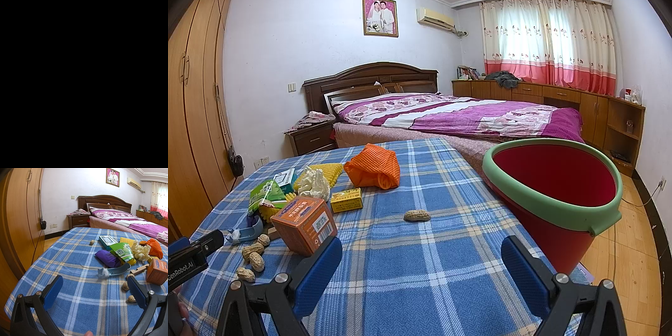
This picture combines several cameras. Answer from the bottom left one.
How far is the green snack bag near x=122, y=252 located from the wooden block near x=139, y=270? In centimetres, please. Answer in a sentence.

It's about 6.4 cm.

width of the purple packet near x=108, y=258? In centimetres, please. Tell me briefly.

3.1 cm

Which is nearer in depth, the orange box near x=157, y=271 or the wooden block near x=139, y=270? Tell me briefly.

The orange box.

the purple packet near x=108, y=258 vs the blue plaid cloth near x=76, y=292, which is further away
Tell me briefly.

The purple packet, by depth.

